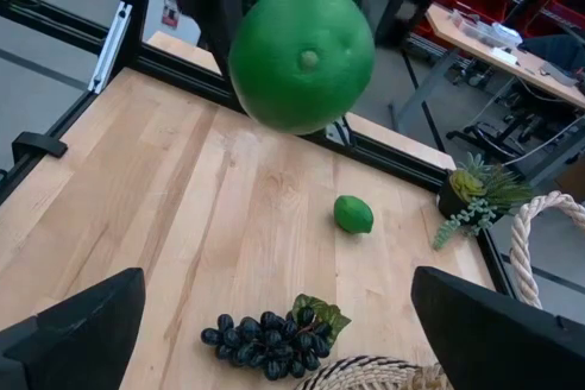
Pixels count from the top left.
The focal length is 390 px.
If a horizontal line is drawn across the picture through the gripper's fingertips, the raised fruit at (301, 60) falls above it.
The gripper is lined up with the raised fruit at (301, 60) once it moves 0.5 inches right and 2.4 inches up.
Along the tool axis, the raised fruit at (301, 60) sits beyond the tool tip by 2.5 inches.
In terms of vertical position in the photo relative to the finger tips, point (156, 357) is further down.
